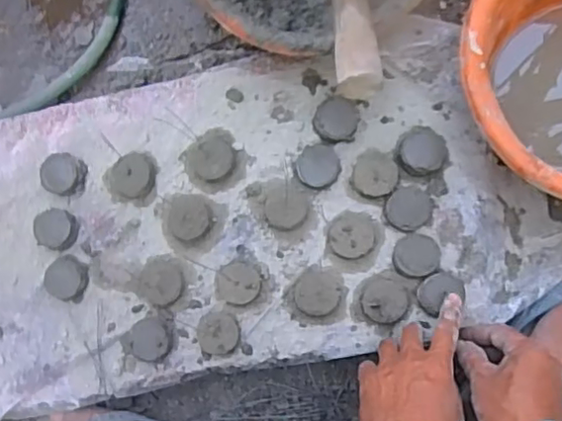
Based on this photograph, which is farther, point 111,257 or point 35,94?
point 35,94

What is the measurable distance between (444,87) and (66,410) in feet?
1.71

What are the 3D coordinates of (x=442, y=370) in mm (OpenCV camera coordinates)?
(134, 136, 502)

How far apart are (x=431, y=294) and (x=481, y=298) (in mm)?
56

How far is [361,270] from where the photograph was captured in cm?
60.9

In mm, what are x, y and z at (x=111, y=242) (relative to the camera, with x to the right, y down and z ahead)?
(-185, 36, 623)

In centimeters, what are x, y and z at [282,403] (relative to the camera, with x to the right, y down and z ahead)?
(0.1, 22.2, 65.7)

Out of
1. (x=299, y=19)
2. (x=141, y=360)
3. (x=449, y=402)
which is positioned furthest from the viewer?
(x=299, y=19)

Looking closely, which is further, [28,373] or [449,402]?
[28,373]

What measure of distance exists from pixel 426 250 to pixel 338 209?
0.10 meters

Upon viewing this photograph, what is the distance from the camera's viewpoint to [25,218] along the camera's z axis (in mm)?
618

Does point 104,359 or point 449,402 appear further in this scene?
point 104,359

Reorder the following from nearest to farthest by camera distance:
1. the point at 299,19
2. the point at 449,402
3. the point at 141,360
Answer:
the point at 449,402 → the point at 141,360 → the point at 299,19

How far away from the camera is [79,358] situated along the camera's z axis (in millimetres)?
592

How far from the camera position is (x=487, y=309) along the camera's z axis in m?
0.60

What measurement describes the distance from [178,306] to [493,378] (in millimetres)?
303

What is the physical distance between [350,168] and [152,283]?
235mm

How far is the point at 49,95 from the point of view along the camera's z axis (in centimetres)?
70.6

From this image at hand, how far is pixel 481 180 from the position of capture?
0.63 metres

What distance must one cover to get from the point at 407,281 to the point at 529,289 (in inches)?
4.75

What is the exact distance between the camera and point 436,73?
2.081ft

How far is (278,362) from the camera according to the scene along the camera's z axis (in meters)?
0.61

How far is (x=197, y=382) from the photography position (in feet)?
2.16
